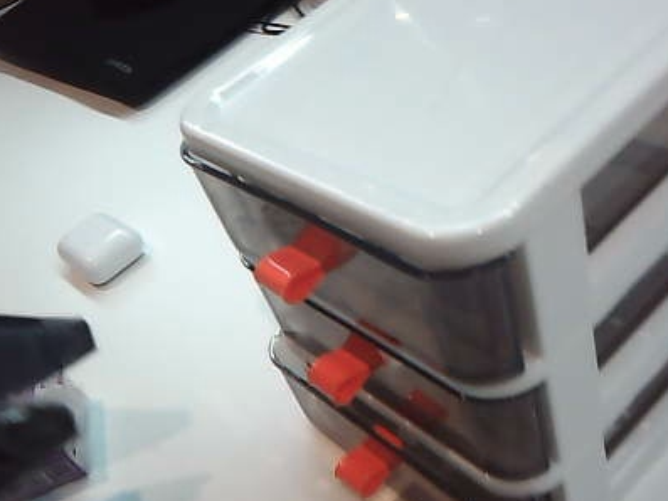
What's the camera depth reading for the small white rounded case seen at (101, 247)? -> About 18.4 in.
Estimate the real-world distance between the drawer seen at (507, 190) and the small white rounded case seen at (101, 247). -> About 13.4 in.
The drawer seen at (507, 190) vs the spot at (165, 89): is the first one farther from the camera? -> No.
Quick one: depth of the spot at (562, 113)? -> About 7.8 in.
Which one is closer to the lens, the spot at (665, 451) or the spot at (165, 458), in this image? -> The spot at (665, 451).
